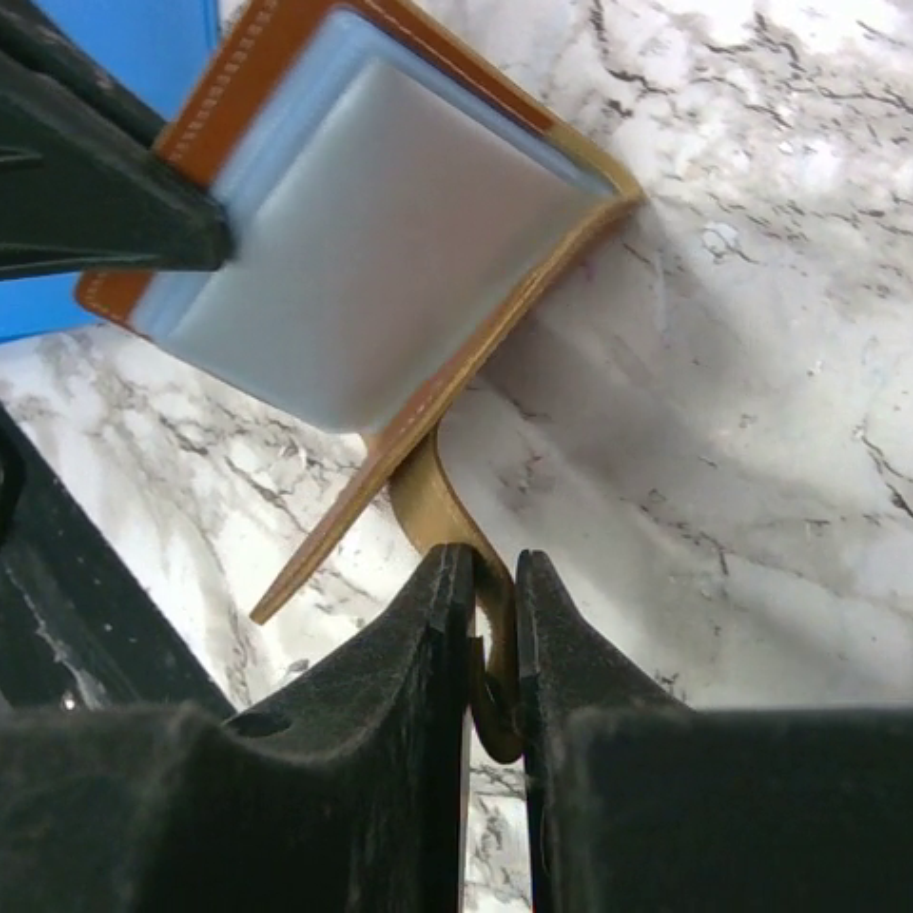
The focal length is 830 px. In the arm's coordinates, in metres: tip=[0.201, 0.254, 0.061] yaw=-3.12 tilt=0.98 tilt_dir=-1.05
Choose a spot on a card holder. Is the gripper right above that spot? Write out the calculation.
Card holder: pixel (417, 198)
Where the gripper would land: (628, 533)
Gap right in the image ~ -0.023 m
Gap up in the image ~ 0.071 m
Image right, in the arm's axes = (cos(yaw), sin(yaw)) = (cos(-3.12), sin(-3.12)) = (-1.000, -0.022)
Image up, in the arm's axes = (-sin(yaw), cos(yaw)) = (0.022, -1.000)
Move = gap right * image right + gap up * image up = -0.023 * (-1.000, -0.022) + 0.071 * (0.022, -1.000) = (0.025, -0.070) m
New position = tip + move = (0.201, 0.254) + (0.025, -0.070) = (0.226, 0.184) m
Length of the move = sqrt(0.025**2 + (-0.070)**2) = 0.074 m
Lined up (within 0.02 m)? 0.074 >= 0.02, so no
